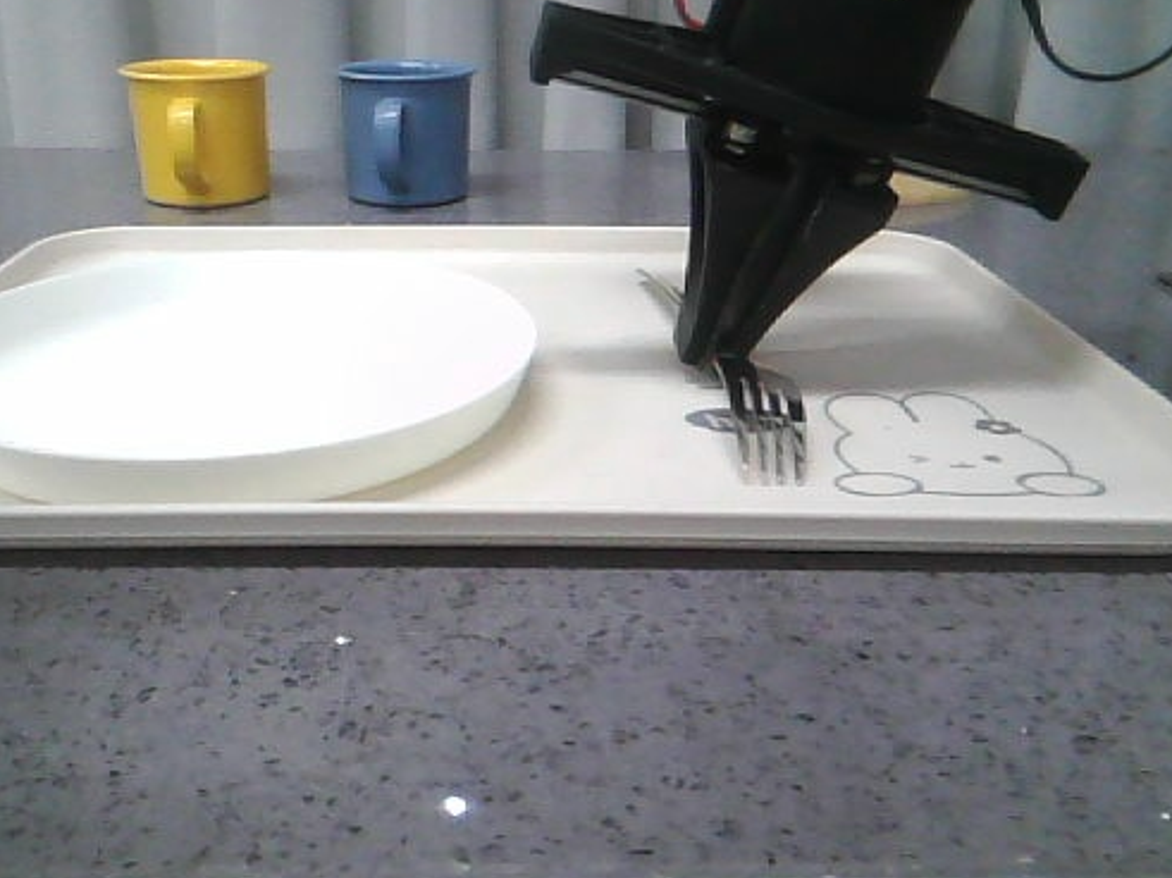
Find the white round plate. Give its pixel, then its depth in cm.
(22, 371), 38.1 cm
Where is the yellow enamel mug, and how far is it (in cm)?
(201, 125), 58.9 cm
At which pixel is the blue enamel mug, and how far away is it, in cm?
(406, 122), 59.4 cm
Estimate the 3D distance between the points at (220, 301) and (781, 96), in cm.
21.7
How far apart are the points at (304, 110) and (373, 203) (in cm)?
18.8
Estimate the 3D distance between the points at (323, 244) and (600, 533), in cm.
28.1
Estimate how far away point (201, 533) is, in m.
0.267
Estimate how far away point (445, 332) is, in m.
0.411
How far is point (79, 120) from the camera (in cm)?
76.8
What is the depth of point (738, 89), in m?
0.312
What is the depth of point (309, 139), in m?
0.775
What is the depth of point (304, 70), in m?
0.761
